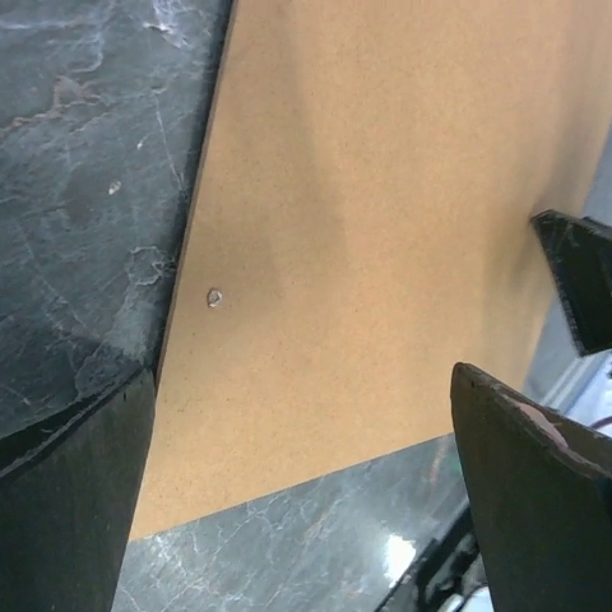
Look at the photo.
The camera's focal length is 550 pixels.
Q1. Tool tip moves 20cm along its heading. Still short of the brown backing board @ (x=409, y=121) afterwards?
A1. No

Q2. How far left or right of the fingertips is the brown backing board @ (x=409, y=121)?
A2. 39mm right

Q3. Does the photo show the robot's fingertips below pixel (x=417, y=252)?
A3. Yes

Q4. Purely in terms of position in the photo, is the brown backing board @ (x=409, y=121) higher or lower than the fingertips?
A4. Higher

